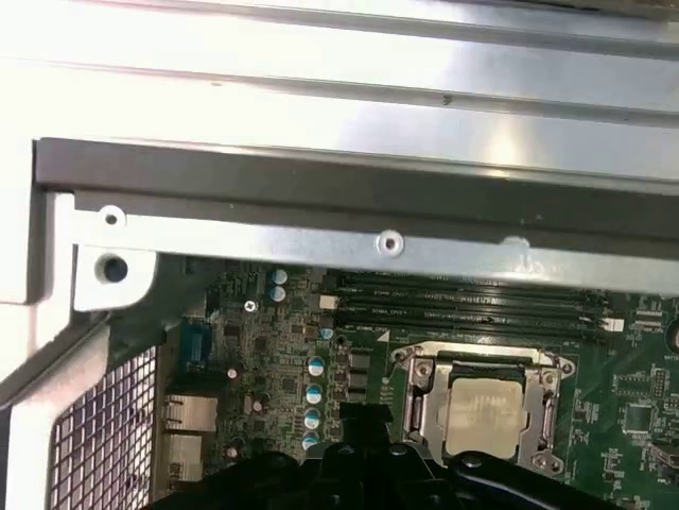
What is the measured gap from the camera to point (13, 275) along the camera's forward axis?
0.072 meters

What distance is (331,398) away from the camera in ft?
0.758

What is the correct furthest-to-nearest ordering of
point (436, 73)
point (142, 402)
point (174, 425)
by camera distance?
point (436, 73) → point (174, 425) → point (142, 402)

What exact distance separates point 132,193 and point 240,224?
20mm

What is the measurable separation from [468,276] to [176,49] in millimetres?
227

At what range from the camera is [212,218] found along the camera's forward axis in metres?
0.075

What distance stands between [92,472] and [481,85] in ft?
0.877

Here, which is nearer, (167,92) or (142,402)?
(142,402)

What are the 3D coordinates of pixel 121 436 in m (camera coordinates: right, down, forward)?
(-0.085, 0.068, 0.162)

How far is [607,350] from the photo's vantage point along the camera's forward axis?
0.235 m

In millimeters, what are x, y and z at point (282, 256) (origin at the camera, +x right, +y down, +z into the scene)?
(-10, -1, 76)

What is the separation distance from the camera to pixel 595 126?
0.832 feet

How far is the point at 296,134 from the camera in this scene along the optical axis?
0.807ft

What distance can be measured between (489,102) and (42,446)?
26.2 cm

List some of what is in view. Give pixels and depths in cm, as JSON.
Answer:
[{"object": "motherboard", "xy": [265, 360], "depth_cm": 23.0}, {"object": "socket", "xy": [419, 409], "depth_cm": 22.8}, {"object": "cpu", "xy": [486, 413], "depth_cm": 22.6}]

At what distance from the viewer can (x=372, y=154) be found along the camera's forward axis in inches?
9.85

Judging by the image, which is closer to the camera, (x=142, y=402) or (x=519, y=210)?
(x=519, y=210)

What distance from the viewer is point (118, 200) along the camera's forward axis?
0.075 metres
